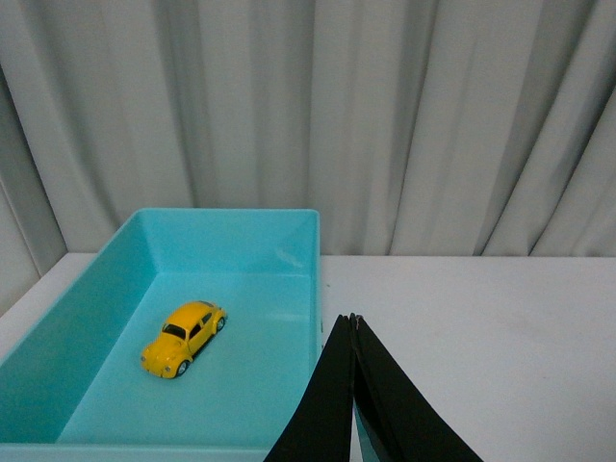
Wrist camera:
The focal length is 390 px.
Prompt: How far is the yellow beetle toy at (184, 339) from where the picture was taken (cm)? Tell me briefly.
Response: 39.5 centimeters from the camera.

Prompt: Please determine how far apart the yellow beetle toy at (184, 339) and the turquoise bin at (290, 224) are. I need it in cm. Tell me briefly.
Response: Straight line: 19.5 centimeters.

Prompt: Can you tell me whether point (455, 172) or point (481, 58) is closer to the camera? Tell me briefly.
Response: Point (481, 58), it seems.

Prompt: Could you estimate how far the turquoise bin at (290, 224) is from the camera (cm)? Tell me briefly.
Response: Roughly 50.6 centimeters.

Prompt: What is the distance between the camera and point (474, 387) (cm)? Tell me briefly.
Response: Somewhere near 40.2 centimeters.

